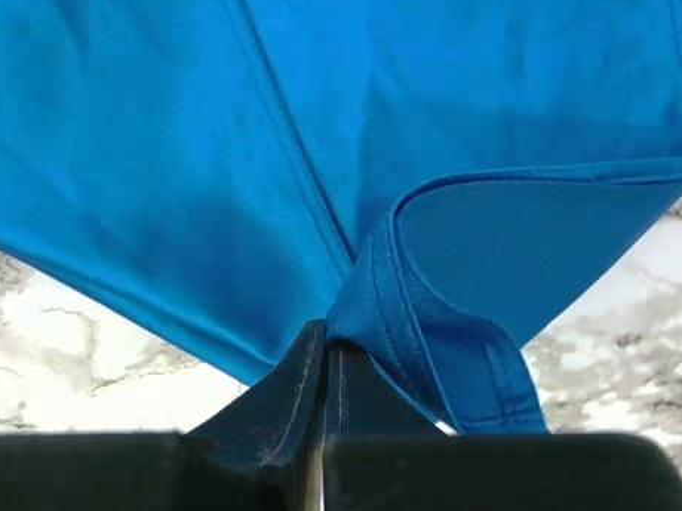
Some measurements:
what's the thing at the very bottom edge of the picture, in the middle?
it's the dark gripper, with its fingers pointing up into the picture.

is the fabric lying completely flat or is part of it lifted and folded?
part of it is lifted and folded over near the gripper tips.

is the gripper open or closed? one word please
closed

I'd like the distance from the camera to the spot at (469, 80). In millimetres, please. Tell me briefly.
Looks like 232 mm.

